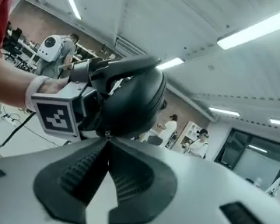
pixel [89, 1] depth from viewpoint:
200 cm
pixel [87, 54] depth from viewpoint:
328 cm
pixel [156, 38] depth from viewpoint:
259 cm
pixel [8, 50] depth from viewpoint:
215 cm
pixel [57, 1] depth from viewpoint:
228 cm
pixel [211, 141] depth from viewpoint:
489 cm
